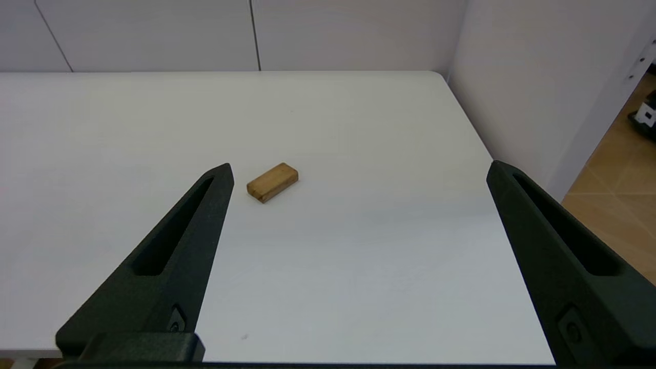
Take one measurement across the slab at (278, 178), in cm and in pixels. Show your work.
True span ≈ 6.2 cm
Endpoints: (251, 196), (294, 169)
Span in the image = √((294 − 251)² + (196 − 169)²) = 51 px
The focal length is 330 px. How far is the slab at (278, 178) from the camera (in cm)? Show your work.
Distance from the camera = focal length × true span / span in the image = 330 × 6.2 / 51 = 40.1 cm
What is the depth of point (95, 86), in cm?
64.1
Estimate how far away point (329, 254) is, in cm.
32.8
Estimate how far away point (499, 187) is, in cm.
11.6
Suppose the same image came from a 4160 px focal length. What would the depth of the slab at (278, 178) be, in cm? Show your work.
Distance from the camera = focal length × true span / span in the image = 4160 × 6.2 / 51 = 505.7 cm
